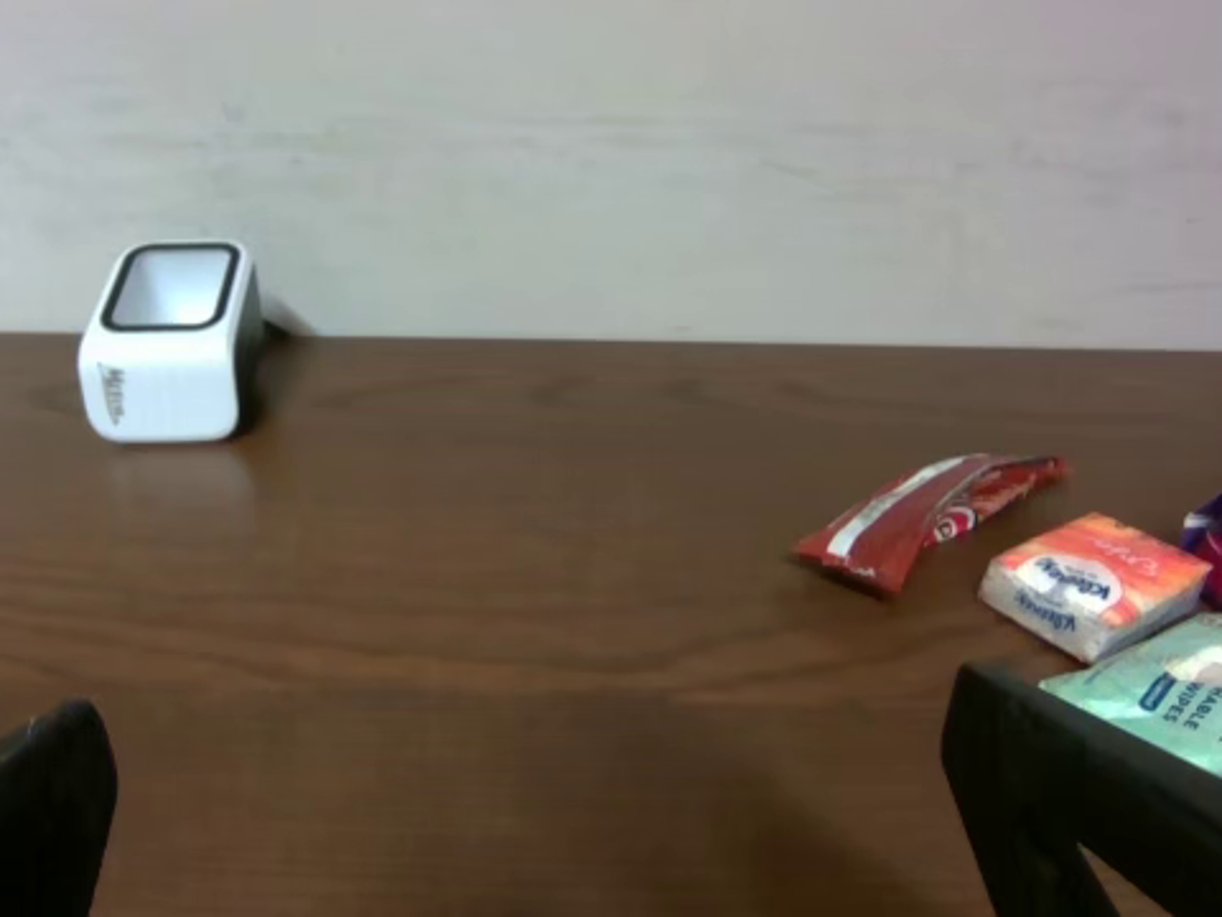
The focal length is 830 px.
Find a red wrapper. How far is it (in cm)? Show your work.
Position in the image: (930, 508)
Endpoints: (908, 474), (950, 538)
Span in the image = sqrt((950 - 908)^2 + (538 - 474)^2) = 77 px
Real span ≈ 3.5 cm
Depth = focal length * real span / span in the image = 830 * 3.5 / 77 = 37.7 cm
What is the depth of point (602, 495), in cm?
44.2
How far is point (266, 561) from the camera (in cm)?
39.3
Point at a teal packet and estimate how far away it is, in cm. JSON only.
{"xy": [1213, 689], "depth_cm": 27.5}
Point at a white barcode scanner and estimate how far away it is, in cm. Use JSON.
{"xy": [171, 342], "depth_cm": 45.8}
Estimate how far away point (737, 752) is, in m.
0.299
